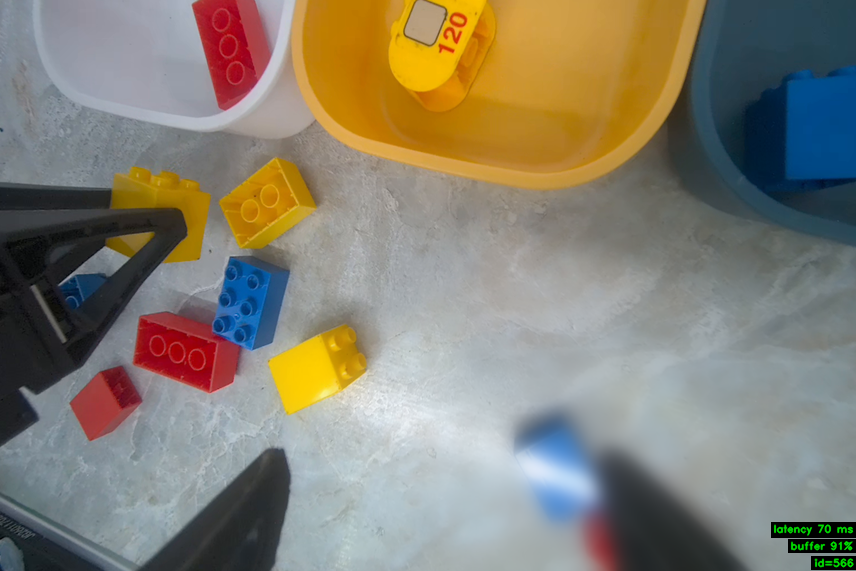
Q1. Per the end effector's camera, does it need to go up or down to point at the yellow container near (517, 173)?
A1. up

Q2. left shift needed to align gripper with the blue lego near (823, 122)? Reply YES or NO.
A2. NO

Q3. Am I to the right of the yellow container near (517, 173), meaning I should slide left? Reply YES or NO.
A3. NO

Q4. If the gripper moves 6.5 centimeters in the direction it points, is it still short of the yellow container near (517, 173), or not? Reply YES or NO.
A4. YES

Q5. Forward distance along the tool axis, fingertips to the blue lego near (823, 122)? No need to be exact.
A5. ~9 centimeters

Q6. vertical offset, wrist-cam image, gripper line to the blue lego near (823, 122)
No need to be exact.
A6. 6 centimeters up

